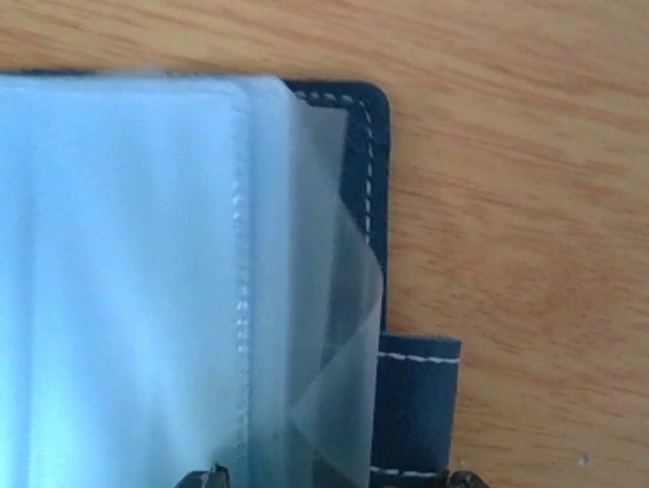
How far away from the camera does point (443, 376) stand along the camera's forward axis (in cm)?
10.4

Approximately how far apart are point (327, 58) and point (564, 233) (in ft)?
0.161

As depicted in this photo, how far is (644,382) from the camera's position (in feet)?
0.356

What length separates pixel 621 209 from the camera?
0.111m

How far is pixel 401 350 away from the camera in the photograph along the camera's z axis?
104mm

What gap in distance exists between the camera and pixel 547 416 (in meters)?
0.108

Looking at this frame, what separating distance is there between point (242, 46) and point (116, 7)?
22 millimetres

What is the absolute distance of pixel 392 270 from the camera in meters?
0.109

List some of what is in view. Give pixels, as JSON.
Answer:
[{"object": "clear sleeves", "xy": [66, 349]}]

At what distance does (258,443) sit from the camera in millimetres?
97

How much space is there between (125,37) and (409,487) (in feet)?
0.284

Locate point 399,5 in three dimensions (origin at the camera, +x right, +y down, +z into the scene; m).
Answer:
(0.013, -0.040, 0.112)

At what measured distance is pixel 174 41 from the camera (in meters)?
0.111

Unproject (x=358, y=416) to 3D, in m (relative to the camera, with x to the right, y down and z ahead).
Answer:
(0.005, 0.027, 0.103)

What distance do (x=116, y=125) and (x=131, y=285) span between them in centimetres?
2.4
